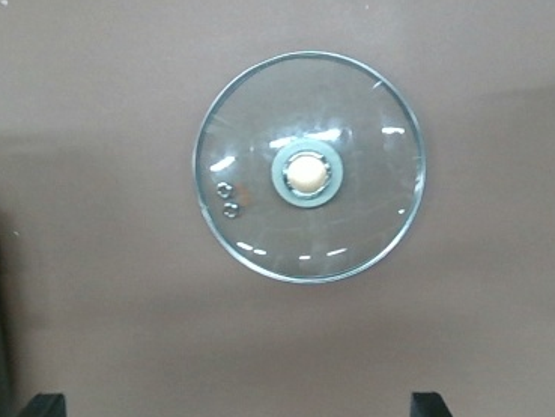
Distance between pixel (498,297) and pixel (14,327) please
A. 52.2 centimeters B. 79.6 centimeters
A. 52.2 centimeters
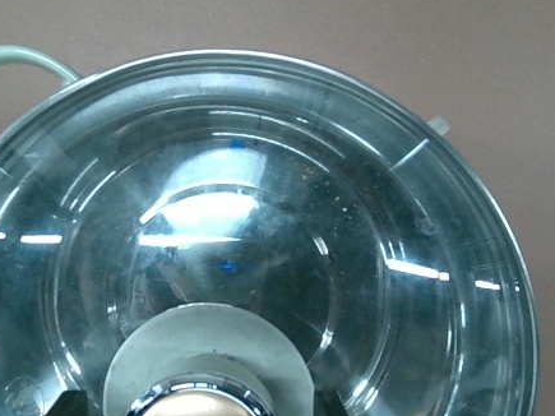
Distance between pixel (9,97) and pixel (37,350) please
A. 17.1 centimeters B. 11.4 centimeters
A. 17.1 centimeters
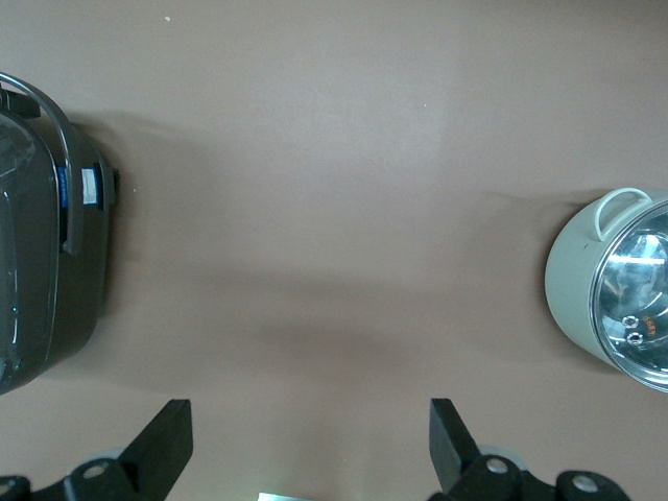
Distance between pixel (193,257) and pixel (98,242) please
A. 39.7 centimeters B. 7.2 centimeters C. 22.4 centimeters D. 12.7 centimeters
D. 12.7 centimeters
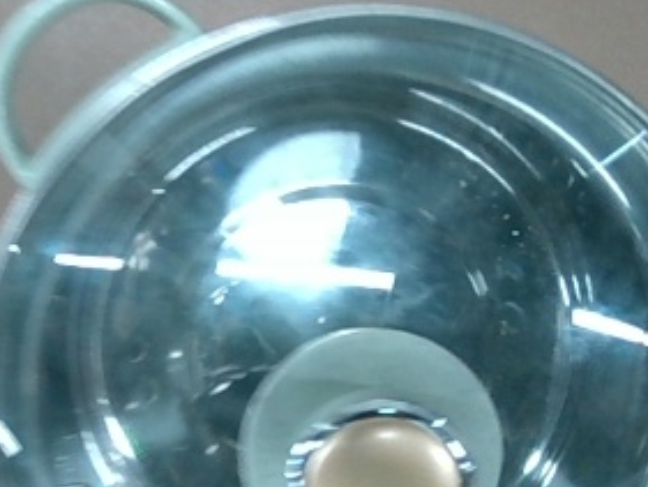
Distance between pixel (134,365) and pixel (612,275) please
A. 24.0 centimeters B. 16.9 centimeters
B. 16.9 centimeters
